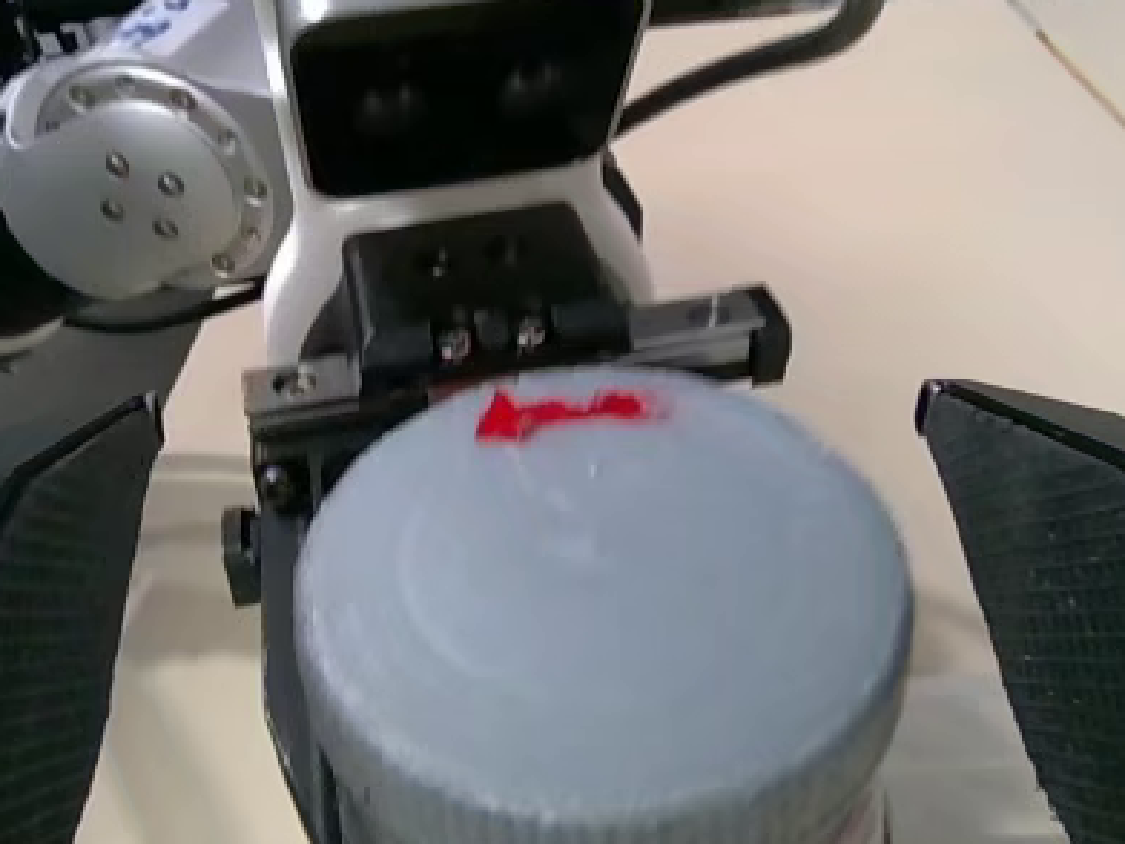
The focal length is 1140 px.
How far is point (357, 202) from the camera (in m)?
0.16
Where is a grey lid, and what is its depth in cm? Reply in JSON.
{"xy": [604, 644], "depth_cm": 7.4}
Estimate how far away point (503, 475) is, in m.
0.09
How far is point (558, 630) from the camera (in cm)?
7.4
